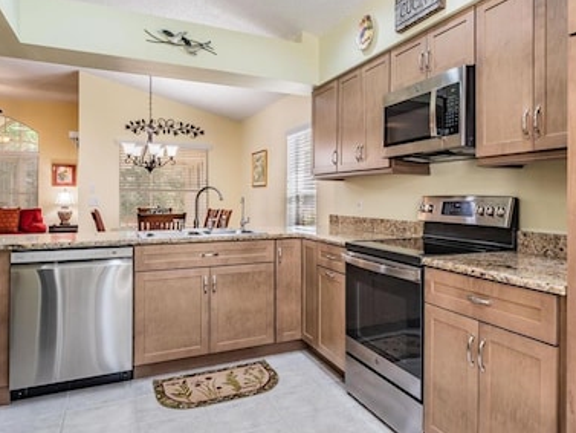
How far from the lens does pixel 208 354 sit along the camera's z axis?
11.9ft

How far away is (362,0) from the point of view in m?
3.35

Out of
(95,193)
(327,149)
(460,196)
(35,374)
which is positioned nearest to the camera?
(460,196)

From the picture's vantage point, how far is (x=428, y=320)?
7.00 feet

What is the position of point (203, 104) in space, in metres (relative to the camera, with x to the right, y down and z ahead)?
(-1.39, -1.93, 8.23)

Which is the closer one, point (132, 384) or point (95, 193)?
point (132, 384)

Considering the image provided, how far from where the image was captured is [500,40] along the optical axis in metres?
2.09

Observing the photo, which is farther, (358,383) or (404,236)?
(404,236)

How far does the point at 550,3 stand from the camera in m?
1.82

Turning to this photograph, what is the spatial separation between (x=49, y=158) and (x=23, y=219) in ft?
5.35

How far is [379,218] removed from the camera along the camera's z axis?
3.67 metres

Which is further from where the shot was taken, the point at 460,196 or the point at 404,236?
the point at 404,236

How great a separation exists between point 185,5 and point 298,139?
2.16 m

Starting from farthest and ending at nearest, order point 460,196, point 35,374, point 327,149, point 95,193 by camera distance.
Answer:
point 95,193 > point 327,149 > point 35,374 > point 460,196

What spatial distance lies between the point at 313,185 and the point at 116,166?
4.19 meters

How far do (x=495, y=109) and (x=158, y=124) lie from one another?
6624 millimetres

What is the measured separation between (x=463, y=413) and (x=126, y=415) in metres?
1.98

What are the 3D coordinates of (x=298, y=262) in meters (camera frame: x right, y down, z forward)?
(0.11, 0.37, 3.86)

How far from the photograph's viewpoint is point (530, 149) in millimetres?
1934

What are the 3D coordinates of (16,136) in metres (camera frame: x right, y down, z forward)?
(-5.09, -1.55, 9.78)

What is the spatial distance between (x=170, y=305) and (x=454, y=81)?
248 cm

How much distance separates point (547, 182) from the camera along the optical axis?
2148mm

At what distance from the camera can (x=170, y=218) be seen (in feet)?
20.5
